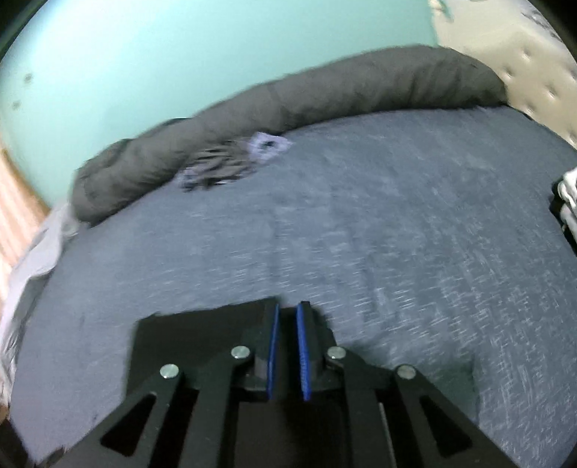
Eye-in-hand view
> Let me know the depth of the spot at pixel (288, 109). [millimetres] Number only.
526
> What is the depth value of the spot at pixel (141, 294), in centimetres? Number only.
32.6
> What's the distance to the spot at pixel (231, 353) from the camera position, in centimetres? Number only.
7.5
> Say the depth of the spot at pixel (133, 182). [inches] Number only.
24.0
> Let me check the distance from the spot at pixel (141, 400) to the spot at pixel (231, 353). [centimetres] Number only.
3.9
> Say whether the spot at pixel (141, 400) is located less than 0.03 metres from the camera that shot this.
No
